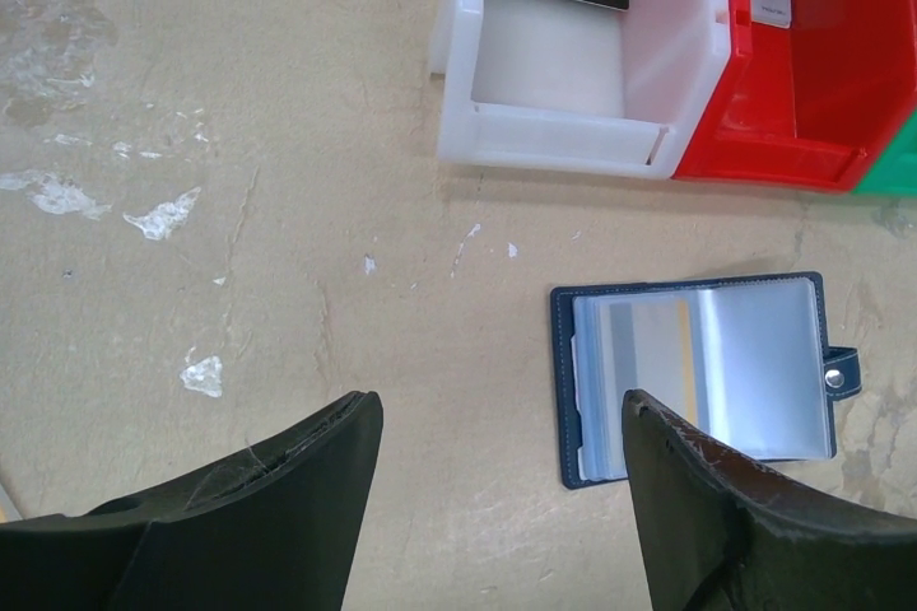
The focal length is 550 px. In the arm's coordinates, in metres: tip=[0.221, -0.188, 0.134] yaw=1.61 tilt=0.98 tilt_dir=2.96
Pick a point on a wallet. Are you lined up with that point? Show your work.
Wallet: pixel (712, 343)
Spot straight below the gripper: (432, 390)
Gap right in the image ~ 0.151 m
Gap up in the image ~ 0.025 m
Image right, in the arm's axes = (cos(yaw), sin(yaw)) = (cos(1.61), sin(1.61)) = (-0.039, 0.999)
Image up, in the arm's axes = (-sin(yaw), cos(yaw)) = (-0.999, -0.039)
Move = gap right * image right + gap up * image up = 0.151 * (-0.039, 0.999) + 0.025 * (-0.999, -0.039) = (-0.031, 0.150) m
New position = tip + move = (0.221, -0.188) + (-0.031, 0.150) = (0.190, -0.038) m
Distance to move = sqrt((-0.031)**2 + 0.150**2) = 0.153 m
Lined up (within 0.02 m)? 0.153 >= 0.02, so no
